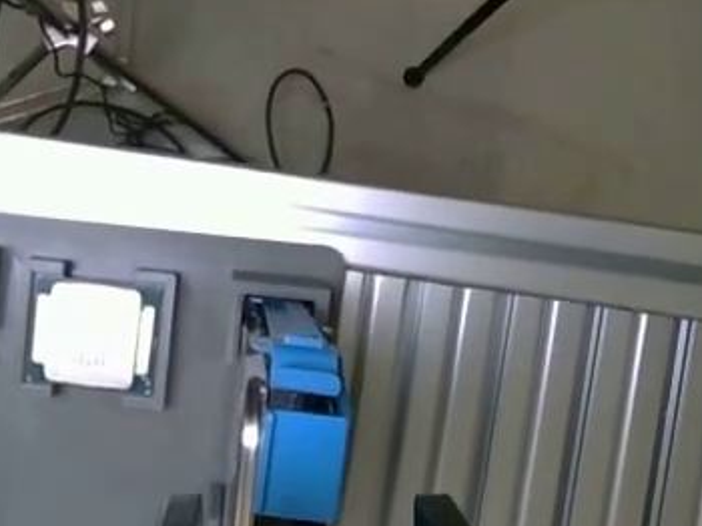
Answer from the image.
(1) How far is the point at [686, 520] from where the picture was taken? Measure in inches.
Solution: 14.9 inches
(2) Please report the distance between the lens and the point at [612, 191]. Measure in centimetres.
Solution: 125.4 centimetres
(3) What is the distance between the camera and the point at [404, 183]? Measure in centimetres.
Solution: 120.5 centimetres
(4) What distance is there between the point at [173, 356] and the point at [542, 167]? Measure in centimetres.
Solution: 98.9 centimetres
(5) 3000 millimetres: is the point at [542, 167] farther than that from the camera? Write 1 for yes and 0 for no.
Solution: 0
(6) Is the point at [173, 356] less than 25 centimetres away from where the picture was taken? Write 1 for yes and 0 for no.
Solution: 0
